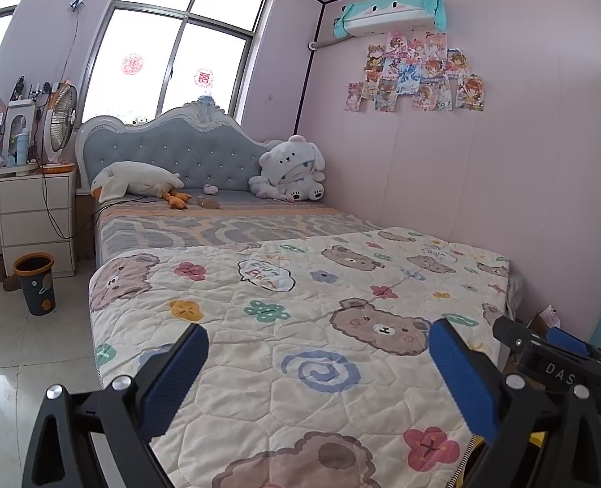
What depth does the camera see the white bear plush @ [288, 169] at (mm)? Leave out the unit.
2329
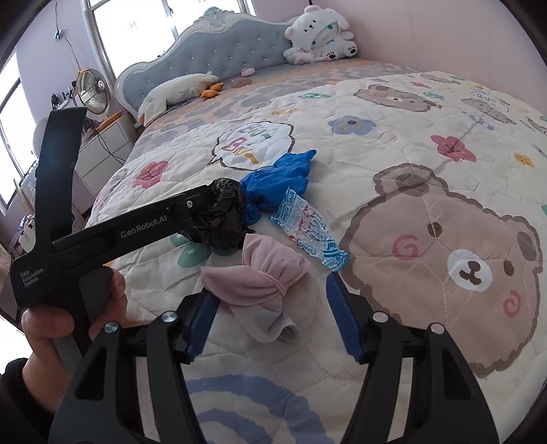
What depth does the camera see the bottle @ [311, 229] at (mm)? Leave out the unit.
165
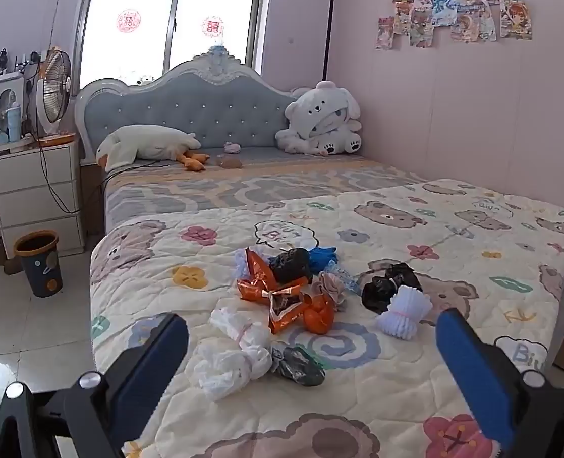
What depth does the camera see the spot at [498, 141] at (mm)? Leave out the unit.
1423
